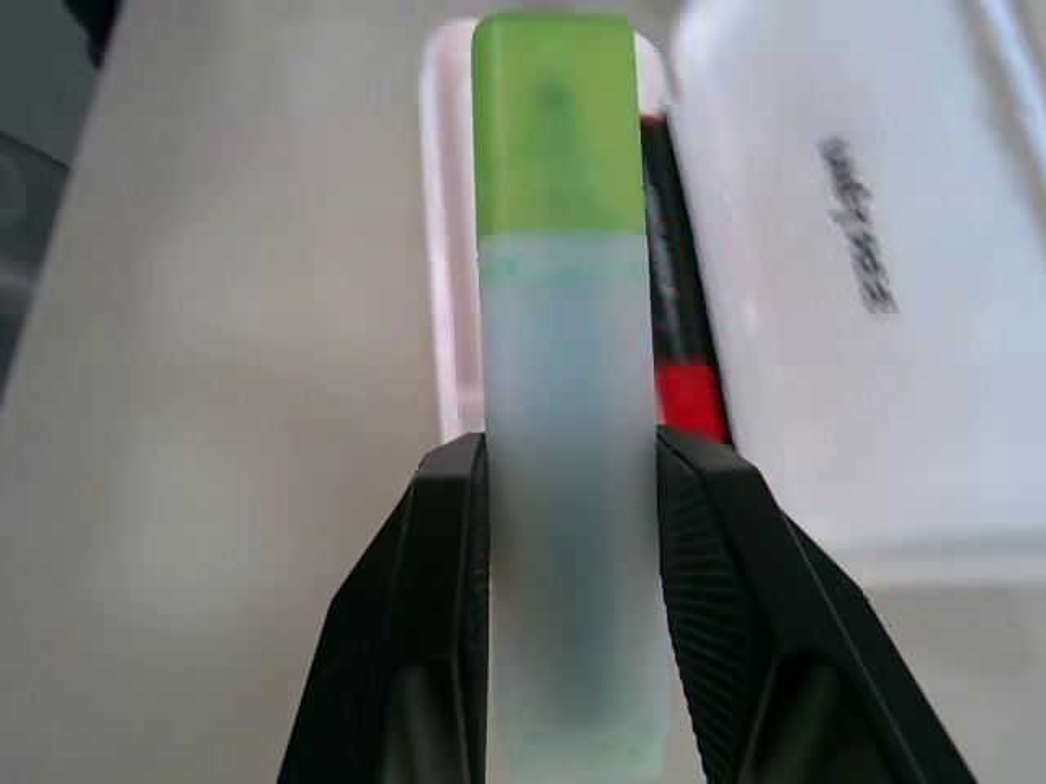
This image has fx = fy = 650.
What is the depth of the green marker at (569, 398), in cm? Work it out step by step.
Real span ≈ 2.4 cm
Edges: (486, 401), (653, 395)
Span in the image = √((653 - 486)² + (401 - 395)²) = 167 px
Distance from the camera = focal length × real span / span in the image = 650 × 2.4 / 167 = 9.3 cm
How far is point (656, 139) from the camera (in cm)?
23.2
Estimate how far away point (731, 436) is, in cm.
20.9
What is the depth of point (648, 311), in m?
0.10
